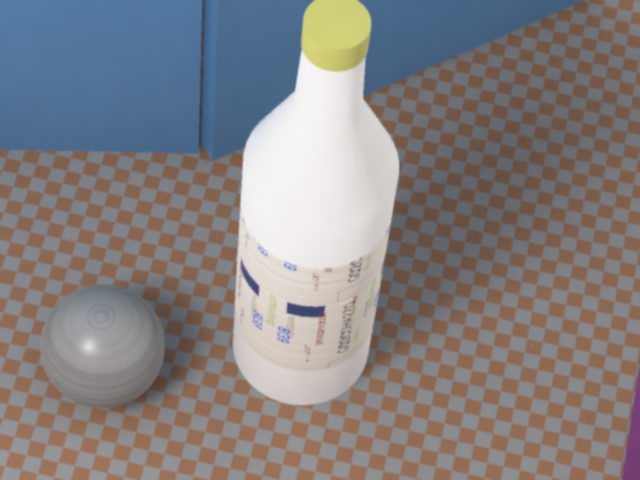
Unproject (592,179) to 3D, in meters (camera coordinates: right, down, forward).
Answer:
(0.161, -0.036, 1.289)

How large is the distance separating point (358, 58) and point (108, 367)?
26.2 cm

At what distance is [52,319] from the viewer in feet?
3.800

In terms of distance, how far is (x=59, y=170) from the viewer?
1269 millimetres

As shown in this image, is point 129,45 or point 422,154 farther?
point 422,154

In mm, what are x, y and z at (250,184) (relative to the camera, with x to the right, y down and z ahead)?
(-33, -27, 1050)

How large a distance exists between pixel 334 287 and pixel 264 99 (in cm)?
19.3

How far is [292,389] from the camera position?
1.186 meters

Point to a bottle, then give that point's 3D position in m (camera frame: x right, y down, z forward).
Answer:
(314,220), at (-0.003, -0.009, 1.038)

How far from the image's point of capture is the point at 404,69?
4.285ft

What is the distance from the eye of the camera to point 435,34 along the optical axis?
4.236ft

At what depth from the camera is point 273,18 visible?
118.5 cm

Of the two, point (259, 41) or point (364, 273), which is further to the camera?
point (259, 41)

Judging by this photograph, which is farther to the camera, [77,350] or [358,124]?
[77,350]

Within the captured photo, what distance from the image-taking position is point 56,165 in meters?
1.271

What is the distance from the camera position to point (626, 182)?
1289 mm

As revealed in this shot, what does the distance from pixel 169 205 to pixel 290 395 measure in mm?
144

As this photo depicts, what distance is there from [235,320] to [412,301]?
11.3 centimetres
